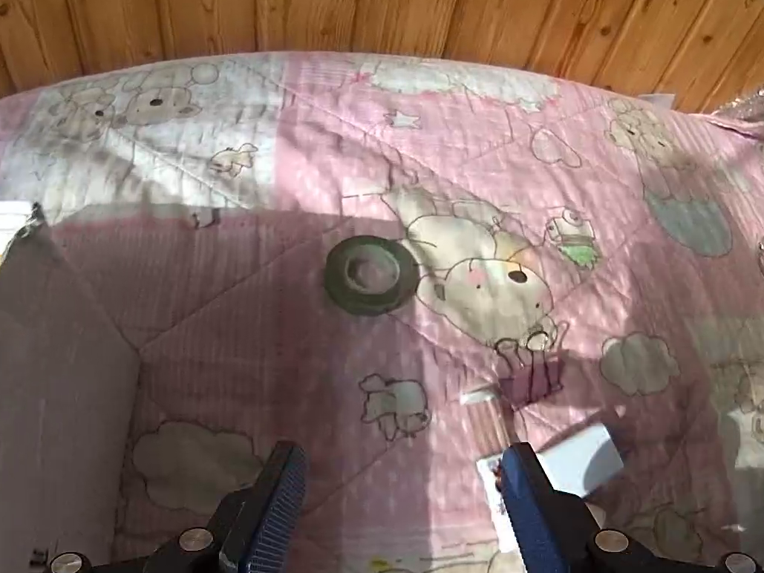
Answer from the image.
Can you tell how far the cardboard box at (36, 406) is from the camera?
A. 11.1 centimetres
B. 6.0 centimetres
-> A
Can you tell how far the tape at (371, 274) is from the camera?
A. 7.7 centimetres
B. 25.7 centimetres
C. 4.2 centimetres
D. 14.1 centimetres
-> B
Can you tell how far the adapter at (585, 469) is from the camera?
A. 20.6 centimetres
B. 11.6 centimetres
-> A
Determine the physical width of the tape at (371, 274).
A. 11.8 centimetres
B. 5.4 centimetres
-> B
